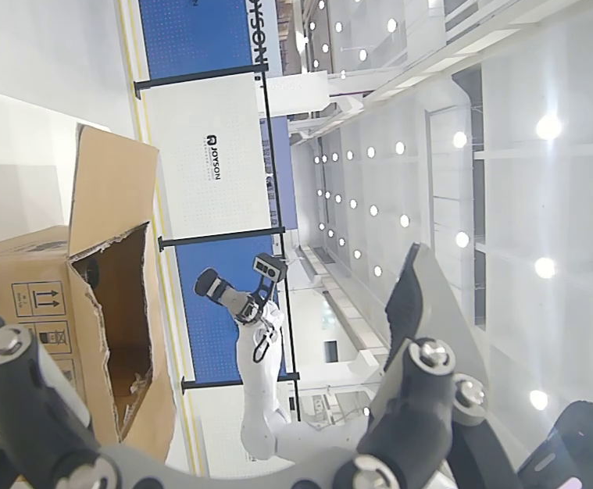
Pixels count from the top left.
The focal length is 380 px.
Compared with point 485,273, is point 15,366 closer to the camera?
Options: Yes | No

Yes

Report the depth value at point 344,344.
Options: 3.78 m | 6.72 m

6.72 m

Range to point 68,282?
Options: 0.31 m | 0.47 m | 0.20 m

0.31 m

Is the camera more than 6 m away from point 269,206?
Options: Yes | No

No

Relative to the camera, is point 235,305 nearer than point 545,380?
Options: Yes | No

Yes

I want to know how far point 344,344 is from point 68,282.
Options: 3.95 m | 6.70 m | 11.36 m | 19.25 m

6.70 m

